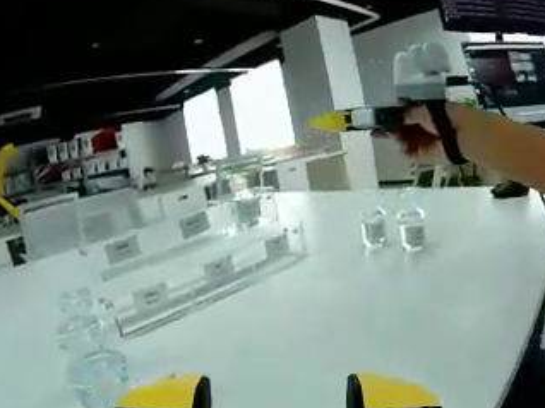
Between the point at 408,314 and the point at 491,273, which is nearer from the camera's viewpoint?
the point at 408,314

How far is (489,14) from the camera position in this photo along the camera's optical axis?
0.784m

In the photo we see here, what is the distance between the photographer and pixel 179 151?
577.9cm

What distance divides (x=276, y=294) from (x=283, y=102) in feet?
16.902

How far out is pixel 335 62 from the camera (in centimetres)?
456.4

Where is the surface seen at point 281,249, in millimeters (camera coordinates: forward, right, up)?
(588, 15, -74)

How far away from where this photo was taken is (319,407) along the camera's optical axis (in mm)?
242

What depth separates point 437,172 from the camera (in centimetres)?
230.2

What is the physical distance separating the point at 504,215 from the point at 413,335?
41.7 cm

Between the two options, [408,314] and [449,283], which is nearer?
[408,314]

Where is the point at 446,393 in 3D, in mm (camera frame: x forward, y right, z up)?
(218, 128, -140)

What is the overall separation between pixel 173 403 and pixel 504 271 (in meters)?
0.424

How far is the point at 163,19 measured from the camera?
3.776 metres

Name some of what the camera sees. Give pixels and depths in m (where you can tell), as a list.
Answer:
- white table (369,314): 0.371 m
- clear tiered reagent rack (206,263)

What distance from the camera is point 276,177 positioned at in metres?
3.415

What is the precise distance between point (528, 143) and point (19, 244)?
8.749ft

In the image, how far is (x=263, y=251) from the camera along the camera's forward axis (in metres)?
0.567

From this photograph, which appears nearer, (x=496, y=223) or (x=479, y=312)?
(x=479, y=312)
